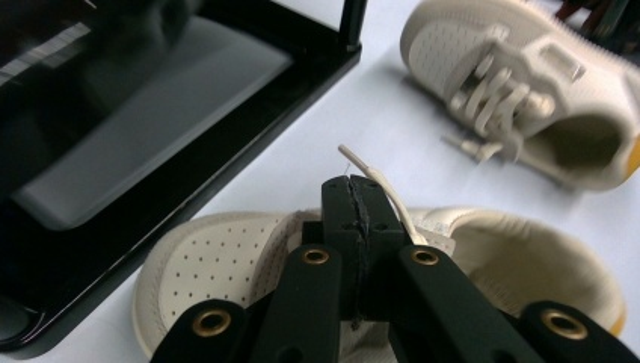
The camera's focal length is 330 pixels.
Measured in 3D, the distance from the surface at (204, 114) to the surface at (284, 99) is 53 millimeters.
A string stretched from the surface at (606, 46) to the surface at (367, 155) would measure 212 millimeters.
From the camera's viewpoint, the closer of the surface at (304, 194) and the surface at (606, 46) is the surface at (304, 194).
Along the camera's viewing axis, the surface at (367, 155) is 207 millimeters out.
distance from the surface at (492, 123) to the surface at (548, 27) is roughly 60 millimeters
Measured from the camera, the surface at (284, 99) is 210 millimeters away.
